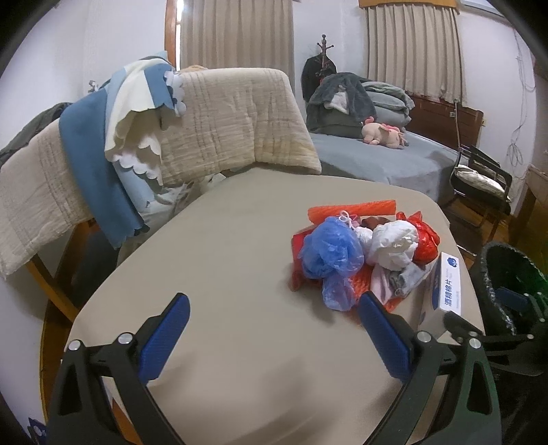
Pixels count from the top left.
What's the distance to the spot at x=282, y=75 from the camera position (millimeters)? 443
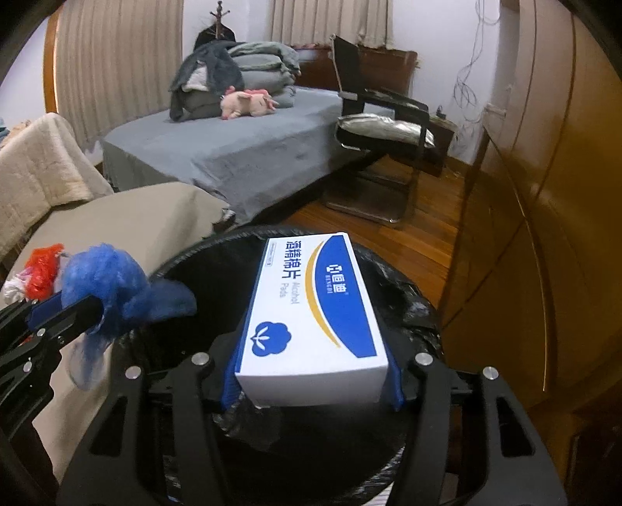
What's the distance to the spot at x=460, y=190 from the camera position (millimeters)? 1661
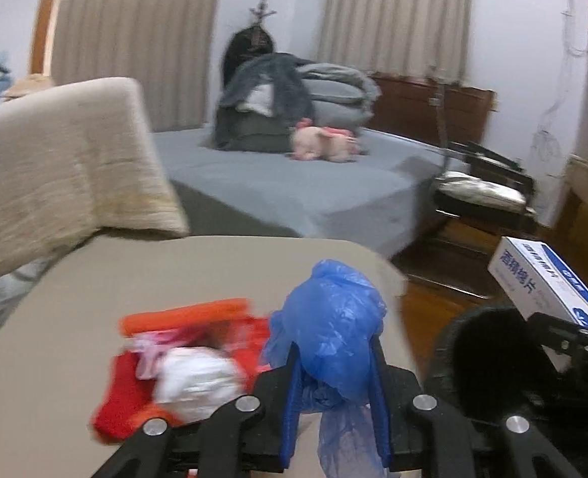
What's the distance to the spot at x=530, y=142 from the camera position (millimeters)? 1779
